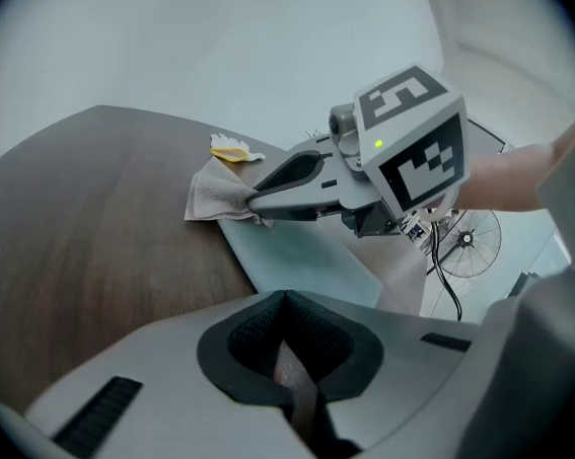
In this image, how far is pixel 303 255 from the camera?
17.2cm

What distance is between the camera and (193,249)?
12.5cm

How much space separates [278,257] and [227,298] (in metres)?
0.063

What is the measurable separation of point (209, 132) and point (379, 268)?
1.943ft

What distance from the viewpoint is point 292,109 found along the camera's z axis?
0.610 m

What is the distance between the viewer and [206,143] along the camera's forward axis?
0.322m

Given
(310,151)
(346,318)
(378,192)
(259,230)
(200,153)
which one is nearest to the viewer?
(346,318)

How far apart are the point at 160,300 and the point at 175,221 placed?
8.1cm

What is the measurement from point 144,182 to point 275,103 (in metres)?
0.660

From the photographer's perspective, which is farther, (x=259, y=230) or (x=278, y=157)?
(x=278, y=157)

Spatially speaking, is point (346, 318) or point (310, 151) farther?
point (310, 151)

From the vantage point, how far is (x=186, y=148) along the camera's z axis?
255 millimetres

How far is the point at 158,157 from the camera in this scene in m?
0.190

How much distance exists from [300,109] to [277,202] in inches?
29.29

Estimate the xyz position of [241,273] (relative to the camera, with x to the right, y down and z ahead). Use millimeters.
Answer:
(-41, 40, 134)

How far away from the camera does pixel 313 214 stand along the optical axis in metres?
0.141

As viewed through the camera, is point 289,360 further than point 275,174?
No

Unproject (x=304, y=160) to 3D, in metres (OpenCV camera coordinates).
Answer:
(0.019, -0.073, 0.153)

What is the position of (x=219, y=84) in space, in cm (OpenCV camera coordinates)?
(-25.3, -53.4, 40.0)

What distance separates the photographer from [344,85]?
2.005ft

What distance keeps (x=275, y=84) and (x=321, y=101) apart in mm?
284

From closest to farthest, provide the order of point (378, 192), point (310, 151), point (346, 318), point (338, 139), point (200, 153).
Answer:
point (346, 318), point (378, 192), point (338, 139), point (310, 151), point (200, 153)

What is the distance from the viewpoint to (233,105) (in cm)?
48.4
